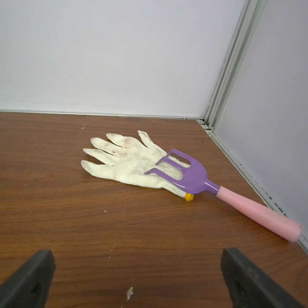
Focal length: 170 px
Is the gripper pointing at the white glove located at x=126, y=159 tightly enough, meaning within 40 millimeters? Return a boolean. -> false
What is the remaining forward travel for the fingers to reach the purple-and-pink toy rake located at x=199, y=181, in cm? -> 16.5
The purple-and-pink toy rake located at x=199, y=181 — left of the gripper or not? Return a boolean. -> false
